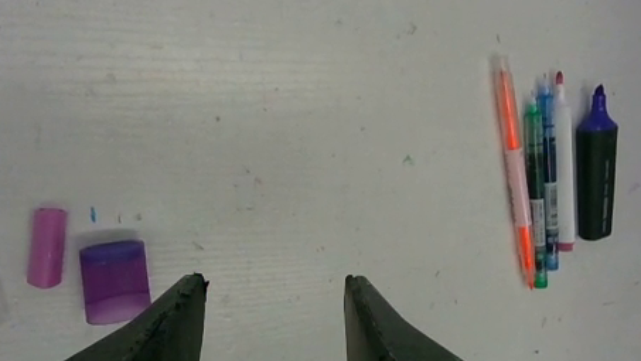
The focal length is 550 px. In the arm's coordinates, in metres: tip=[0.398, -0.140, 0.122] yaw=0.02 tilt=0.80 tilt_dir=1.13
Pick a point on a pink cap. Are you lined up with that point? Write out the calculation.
Pink cap: at (47, 237)
Spot straight below the gripper: (189, 214)
Gap right in the picture ≈ -0.059 m
Gap up in the picture ≈ -0.003 m
Picture right, in the arm's axes = (cos(yaw), sin(yaw)) = (cos(0.02), sin(0.02)) = (1.000, 0.020)
Picture up, in the arm's axes = (-sin(yaw), cos(yaw)) = (-0.020, 1.000)
Move = gap right × picture right + gap up × picture up = -0.059 × (1.000, 0.020) + (-0.003) × (-0.020, 1.000) = (-0.059, -0.004) m
New position = tip + move = (0.398, -0.140) + (-0.059, -0.004) = (0.339, -0.144) m
Length of the move = √((-0.059)² + (-0.004)²) = 0.059 m
Lined up (within 0.02 m)? 0.059 ≥ 0.02, so no
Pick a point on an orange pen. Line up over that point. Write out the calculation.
Orange pen: at (512, 152)
Spot straight below the gripper: (189, 214)
Gap right in the picture ≈ 0.188 m
Gap up in the picture ≈ 0.023 m
Picture right, in the arm's axes = (cos(yaw), sin(yaw)) = (cos(0.02), sin(0.02)) = (1.000, 0.020)
Picture up, in the arm's axes = (-sin(yaw), cos(yaw)) = (-0.020, 1.000)
Move = gap right × picture right + gap up × picture up = 0.188 × (1.000, 0.020) + 0.023 × (-0.020, 1.000) = (0.188, 0.027) m
New position = tip + move = (0.398, -0.140) + (0.188, 0.027) = (0.586, -0.113) m
Length of the move = √(0.188² + 0.027²) = 0.190 m
Lined up to begin with (within 0.02 m)? 0.190 ≥ 0.02, so no
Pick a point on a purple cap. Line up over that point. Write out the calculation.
Purple cap: at (113, 268)
Spot straight below the gripper: (189, 214)
Gap right in the picture ≈ -0.034 m
Gap up in the picture ≈ -0.018 m
Picture right, in the arm's axes = (cos(yaw), sin(yaw)) = (cos(0.02), sin(0.02)) = (1.000, 0.020)
Picture up, in the arm's axes = (-sin(yaw), cos(yaw)) = (-0.020, 1.000)
Move = gap right × picture right + gap up × picture up = -0.034 × (1.000, 0.020) + (-0.018) × (-0.020, 1.000) = (-0.034, -0.019) m
New position = tip + move = (0.398, -0.140) + (-0.034, -0.019) = (0.364, -0.159) m
Length of the move = √((-0.034)² + (-0.019)²) = 0.039 m
Lined up to begin with (within 0.02 m)? 0.039 ≥ 0.02, so no
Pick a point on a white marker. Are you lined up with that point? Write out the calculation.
White marker: at (563, 112)
Spot straight below the gripper: (189, 214)
Gap right in the picture ≈ 0.225 m
Gap up in the picture ≈ 0.047 m
Picture right, in the arm's axes = (cos(yaw), sin(yaw)) = (cos(0.02), sin(0.02)) = (1.000, 0.020)
Picture up, in the arm's axes = (-sin(yaw), cos(yaw)) = (-0.020, 1.000)
Move = gap right × picture right + gap up × picture up = 0.225 × (1.000, 0.020) + 0.047 × (-0.020, 1.000) = (0.224, 0.052) m
New position = tip + move = (0.398, -0.140) + (0.224, 0.052) = (0.622, -0.088) m
Length of the move = √(0.224² + 0.052²) = 0.230 m
Lined up (within 0.02 m)? 0.230 ≥ 0.02, so no
